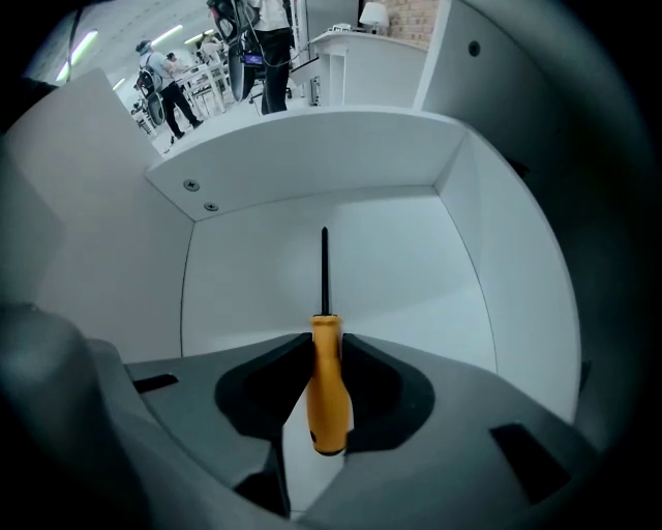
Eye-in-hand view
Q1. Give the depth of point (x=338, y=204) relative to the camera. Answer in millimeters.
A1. 149 millimeters

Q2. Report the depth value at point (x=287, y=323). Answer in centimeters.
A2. 11.6 centimeters

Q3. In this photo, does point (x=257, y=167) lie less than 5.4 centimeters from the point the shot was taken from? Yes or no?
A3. no

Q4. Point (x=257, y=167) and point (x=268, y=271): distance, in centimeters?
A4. 9.0 centimeters

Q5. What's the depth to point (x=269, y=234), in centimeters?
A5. 14.2 centimeters

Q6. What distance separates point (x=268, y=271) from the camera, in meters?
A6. 0.130 meters

